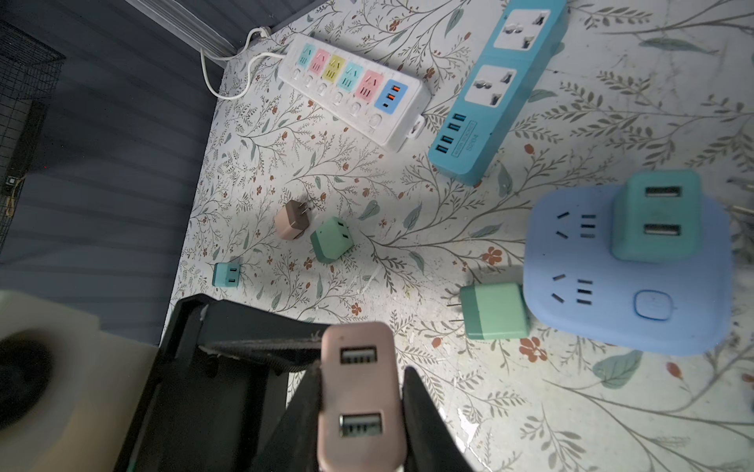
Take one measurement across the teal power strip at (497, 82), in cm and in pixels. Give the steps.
Actual span ≈ 5.6 cm
Edges: (472, 69), (527, 99)
Span in the image = sqrt((527 - 472)^2 + (99 - 69)^2) = 63 px
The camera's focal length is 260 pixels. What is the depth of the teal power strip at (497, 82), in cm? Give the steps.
Distance = focal length * actual span / span in the image = 260 * 5.6 / 63 = 23.1 cm
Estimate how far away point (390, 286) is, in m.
0.299
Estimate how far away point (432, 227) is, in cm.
28.1
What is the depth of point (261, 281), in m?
0.442
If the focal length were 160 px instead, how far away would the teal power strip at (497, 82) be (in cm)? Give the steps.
Distance = focal length * actual span / span in the image = 160 * 5.6 / 63 = 14.2 cm
